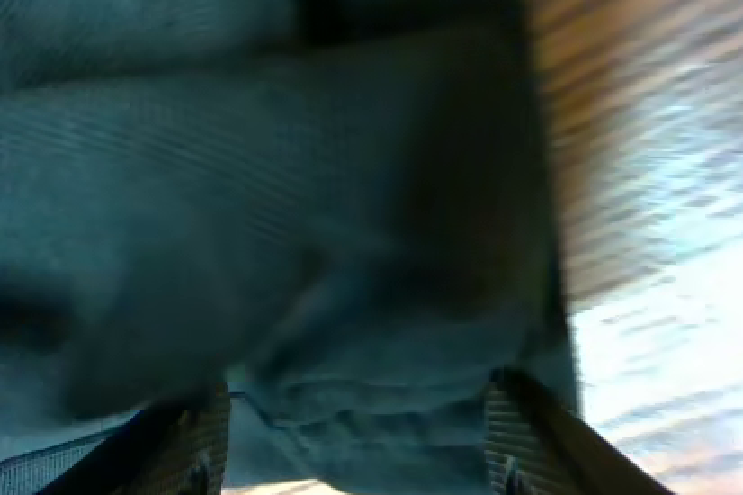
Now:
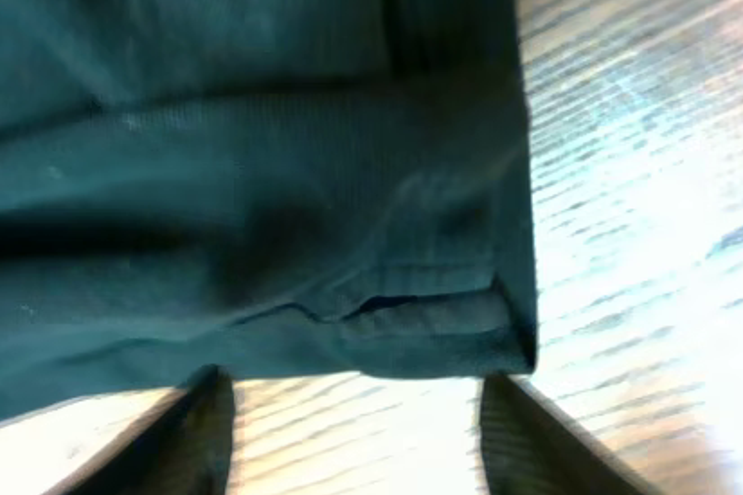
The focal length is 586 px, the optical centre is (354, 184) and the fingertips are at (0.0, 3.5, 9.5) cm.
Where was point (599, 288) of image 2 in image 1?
[638, 397]
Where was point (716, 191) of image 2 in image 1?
out of view
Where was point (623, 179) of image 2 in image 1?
[675, 250]
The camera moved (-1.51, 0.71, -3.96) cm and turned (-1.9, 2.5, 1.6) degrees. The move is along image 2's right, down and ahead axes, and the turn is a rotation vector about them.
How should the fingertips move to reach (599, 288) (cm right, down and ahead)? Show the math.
Match in image 1: (638, 397)
Lens distortion: small
Without the rotation = (638, 397) rotated by (1.9, -2.5, -1.6) degrees = (609, 364)
Disparity in y = 364 - 288 = 76 px
Pixels from centre = 364 - 184 = 180 px
Depth = (focal length × move down - pixels from centre × move ahead) / disparity = (586 × 0.71 - 180 × (-3.96)) / 76 = (416.06 - (-712.8)) / 76 = 1128.86 / 76 = 14.9 cm
Right of the camera = (x - centre x) × depth / focal length = (599 - 354) × 14.9 / 586 = 6.2 cm
Down from the camera = (y - centre y) × depth / focal length = (288 - 184) × 14.9 / 586 = 2.6 cm
Offset = (right, down, depth) - fingertips = (6.2, 2.6, 14.9) - (0.0, 3.5, 9.5) = (6.2, -0.9, 5.4) cm
Would closing now pinch that exact spot? no
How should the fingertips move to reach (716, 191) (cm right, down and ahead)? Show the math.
Match in image 1: out of view, so can't triangulate
Estimated depth ≈ 12.8 cm
Right of the camera = (x - centre x) × depth / focal length = (716 - 354) × 12.8 / 586 = 7.9 cm
Down from the camera = (y - centre y) × depth / focal length = (191 - 184) × 12.8 / 586 = 0.2 cm
Offset = (right, down, depth) - fingertips = (7.9, 0.2, 12.8) - (0.0, 3.5, 9.5) = (7.9, -3.3, 3.3) cm
Would closing now pinch that exact spot? no
